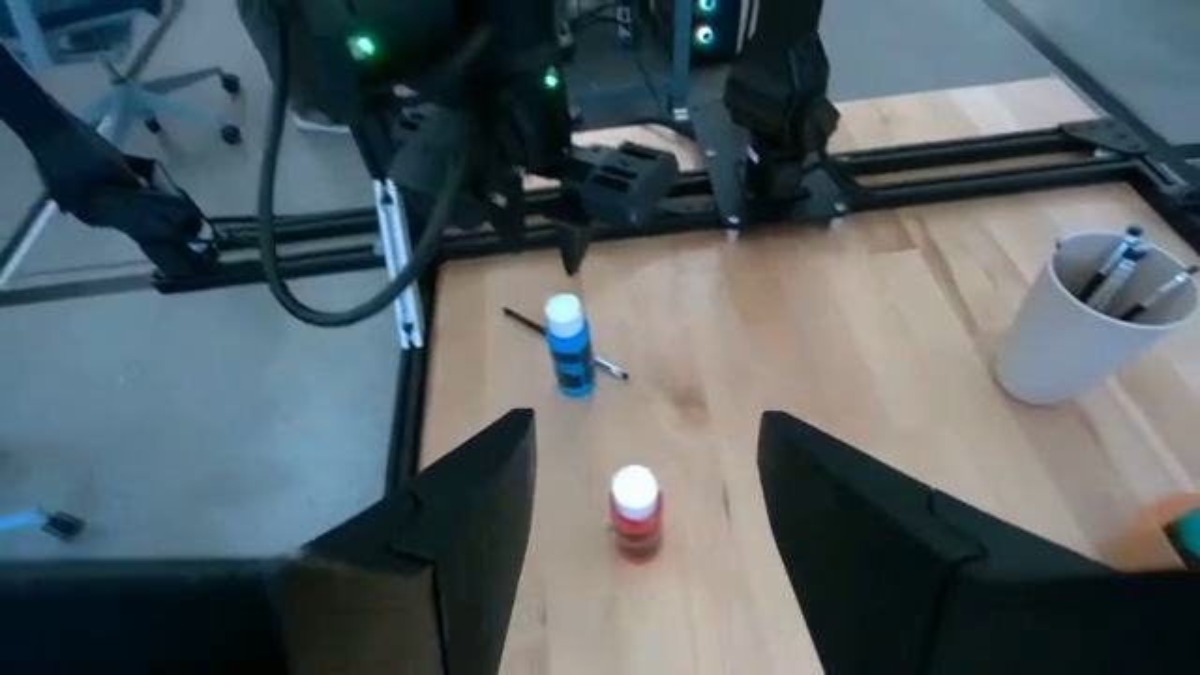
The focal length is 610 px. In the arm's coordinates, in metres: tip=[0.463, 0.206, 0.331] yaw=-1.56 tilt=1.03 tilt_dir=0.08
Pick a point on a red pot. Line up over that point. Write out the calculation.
Red pot: pixel (638, 510)
Where the gripper would land: below the picture
Offset right in the picture ≈ -0.013 m
Offset up in the picture ≈ 0.086 m
Picture right, in the arm's axes = (cos(yaw), sin(yaw)) = (cos(-1.56), sin(-1.56)) = (0.011, -1.000)
Picture up, in the arm's axes = (-sin(yaw), cos(yaw)) = (1.000, 0.011)
Move = offset right × picture right + offset up × picture up = -0.013 × (0.011, -1.000) + 0.086 × (1.000, 0.011) = (0.086, 0.014) m
Target = tip + move = (0.463, 0.206) + (0.086, 0.014) = (0.549, 0.220) m
Distance to move = √(0.086² + 0.014²) = 0.087 m
Lined up to begin with (within 0.02 m)? 0.087 ≥ 0.02, so no
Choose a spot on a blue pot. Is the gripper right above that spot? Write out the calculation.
Blue pot: pixel (569, 351)
Where the gripper would land: below the picture
Offset right in the picture ≈ -0.063 m
Offset up in the picture ≈ 0.223 m
Picture right, in the arm's axes = (cos(yaw), sin(yaw)) = (cos(-1.56), sin(-1.56)) = (0.011, -1.000)
Picture up, in the arm's axes = (-sin(yaw), cos(yaw)) = (1.000, 0.011)
Move = offset right × picture right + offset up × picture up = -0.063 × (0.011, -1.000) + 0.223 × (1.000, 0.011) = (0.222, 0.065) m
Target = tip + move = (0.463, 0.206) + (0.222, 0.065) = (0.685, 0.271) m
Distance to move = √(0.222² + 0.065²) = 0.231 m
Lined up (within 0.02 m)? 0.231 ≥ 0.02, so no
